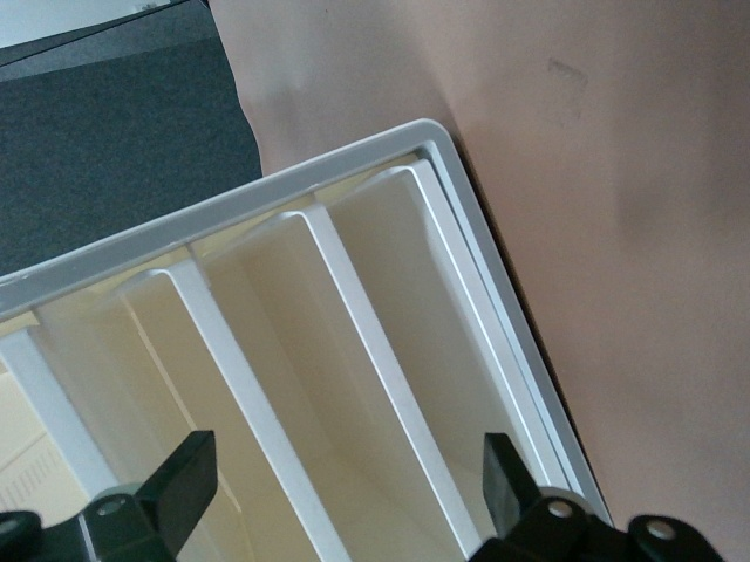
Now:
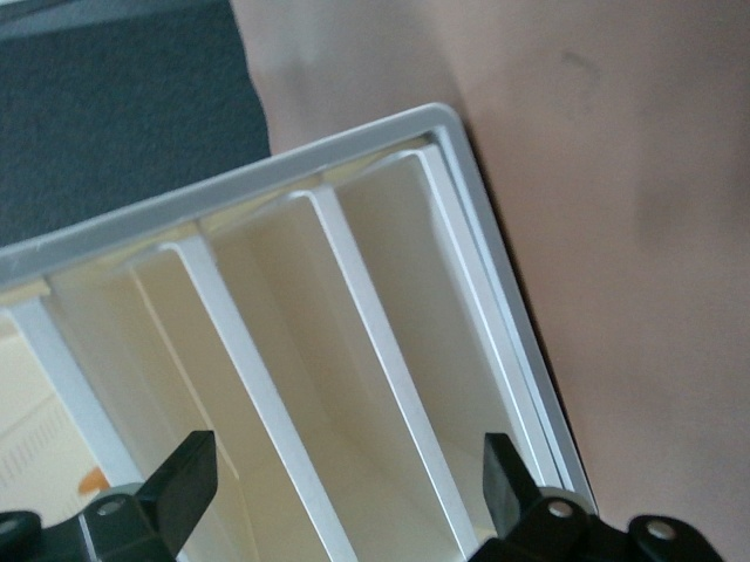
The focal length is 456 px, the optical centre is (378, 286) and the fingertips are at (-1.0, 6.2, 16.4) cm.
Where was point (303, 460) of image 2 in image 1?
[306, 489]
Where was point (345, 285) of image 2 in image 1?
[341, 303]
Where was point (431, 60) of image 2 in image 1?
[418, 77]
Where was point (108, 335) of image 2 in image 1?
[102, 367]
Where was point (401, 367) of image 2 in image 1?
[402, 384]
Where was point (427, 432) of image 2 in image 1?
[434, 454]
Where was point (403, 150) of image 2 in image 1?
[394, 166]
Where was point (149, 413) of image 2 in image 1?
[146, 447]
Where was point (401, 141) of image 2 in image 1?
[392, 157]
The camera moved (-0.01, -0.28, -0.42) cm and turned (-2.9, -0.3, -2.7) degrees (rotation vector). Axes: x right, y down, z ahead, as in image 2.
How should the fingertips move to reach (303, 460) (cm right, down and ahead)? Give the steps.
Same point in image 1: (306, 489)
Lens distortion: small
Corrected for the turn = (306, 489) rotated by (2.9, 0.3, 2.7) degrees = (301, 458)
Shift in x = 301 - 303 = -2 px, too small to triangulate
Depth by eye: about 22.0 cm
Right of the camera = (x - centre x) * depth / focal length = (303 - 378) * 22.0 / 456 = -3.6 cm
Down from the camera = (y - centre y) * depth / focal length = (460 - 286) * 22.0 / 456 = 8.4 cm
From the fingertips = (right, down, depth) - fingertips = (-3.6, 8.4, 22.0) - (-1.0, 6.2, 16.4) = (-2.6, 2.2, 5.6) cm
Between the fingers? no
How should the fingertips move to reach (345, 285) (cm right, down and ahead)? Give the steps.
Same point in image 1: (341, 303)
Lens distortion: small
Corrected for the turn = (341, 303) rotated by (2.9, 0.3, 2.7) degrees = (343, 278)
Shift in y = 278 - 285 = -7 px, too small to triangulate
Depth by eye: about 23.7 cm
Right of the camera = (x - centre x) * depth / focal length = (345 - 378) * 23.7 / 456 = -1.7 cm
Down from the camera = (y - centre y) * depth / focal length = (285 - 286) * 23.7 / 456 = -0.1 cm
From the fingertips = (right, down, depth) - fingertips = (-1.7, -0.1, 23.7) - (-1.0, 6.2, 16.4) = (-0.7, -6.3, 7.3) cm
Between the fingers? no
